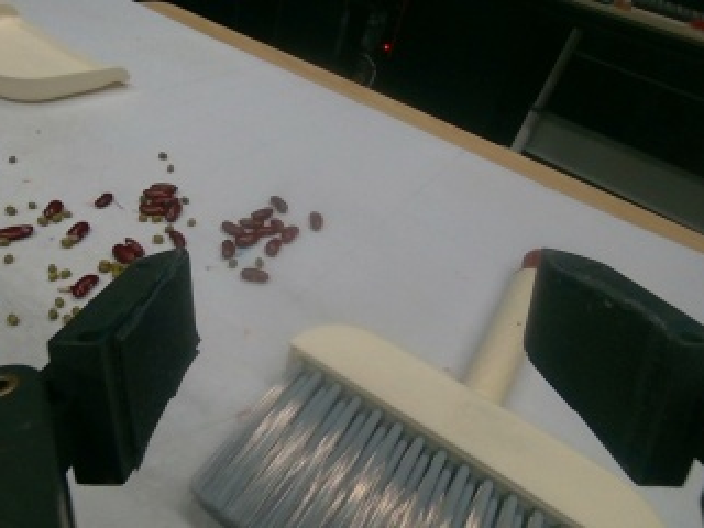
Operator: Where along the depth axis is pixel column 71, row 159, counting from the camera in centimeters? Round it.
Robot: It's about 30 centimeters away.
Operator: Range to pixel column 14, row 80 in centimeters? Round it.
Robot: It's 33 centimeters away.
Operator: Are the camera and pixel column 438, row 414 separated by more than 40 centimeters?
Robot: no
Operator: From where the camera is, is pixel column 603, row 181 the more distant one compared to pixel column 232, row 229?
Robot: yes
Operator: Tell me the distance between the camera and pixel column 394, row 463. In centimeters, please. Round it.
Robot: Pixel column 394, row 463 sits about 19 centimeters away.
Operator: How far into the scene is pixel column 397, row 502, counting from the camera in centimeters? Round it.
Robot: It's 18 centimeters away.
